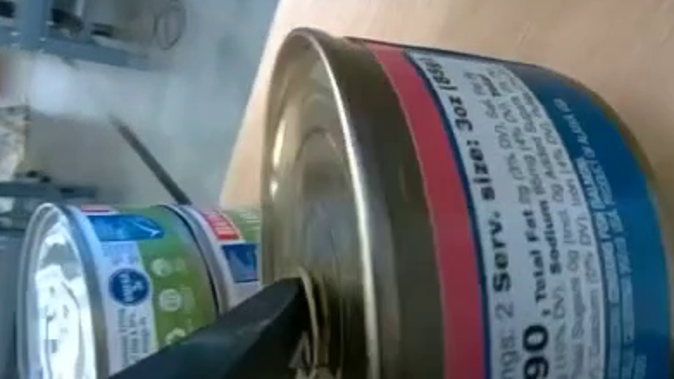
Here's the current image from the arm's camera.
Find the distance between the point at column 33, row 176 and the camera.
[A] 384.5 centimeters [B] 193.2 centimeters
[A]
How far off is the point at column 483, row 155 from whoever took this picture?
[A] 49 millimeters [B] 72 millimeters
[B]
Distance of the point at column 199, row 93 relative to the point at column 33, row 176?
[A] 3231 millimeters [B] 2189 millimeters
[B]
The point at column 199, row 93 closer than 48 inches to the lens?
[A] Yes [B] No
[B]
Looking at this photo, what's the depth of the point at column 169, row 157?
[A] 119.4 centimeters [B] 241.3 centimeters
[B]
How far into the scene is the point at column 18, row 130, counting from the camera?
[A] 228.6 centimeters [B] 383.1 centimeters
[B]
